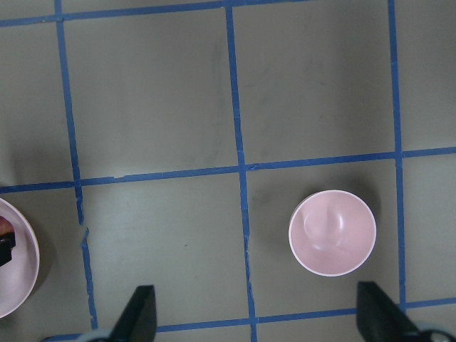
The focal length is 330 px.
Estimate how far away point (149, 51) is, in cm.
47.9
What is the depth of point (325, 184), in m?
0.50
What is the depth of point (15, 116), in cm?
48.1
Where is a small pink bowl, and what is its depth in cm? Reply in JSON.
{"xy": [333, 231], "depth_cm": 50.1}
